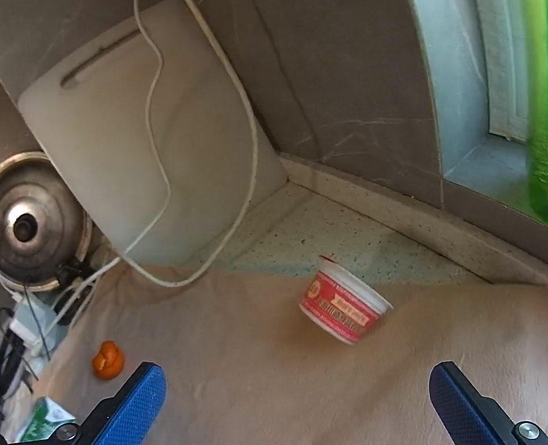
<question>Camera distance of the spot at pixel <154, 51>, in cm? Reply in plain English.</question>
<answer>In this image, the depth of the spot at pixel <154, 51> is roughly 36.2 cm.</answer>
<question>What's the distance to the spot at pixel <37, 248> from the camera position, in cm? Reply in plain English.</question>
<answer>The distance from the camera to the spot at pixel <37, 248> is 51.0 cm.</answer>
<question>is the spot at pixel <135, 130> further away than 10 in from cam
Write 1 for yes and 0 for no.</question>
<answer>1</answer>
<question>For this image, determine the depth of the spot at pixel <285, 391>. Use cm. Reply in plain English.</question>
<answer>From the viewpoint of this photo, the spot at pixel <285, 391> is 22.3 cm away.</answer>
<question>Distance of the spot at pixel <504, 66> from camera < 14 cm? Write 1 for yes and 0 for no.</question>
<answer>0</answer>
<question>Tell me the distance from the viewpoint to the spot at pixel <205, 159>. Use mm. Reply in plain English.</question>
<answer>The distance between the lens and the spot at pixel <205, 159> is 430 mm.</answer>
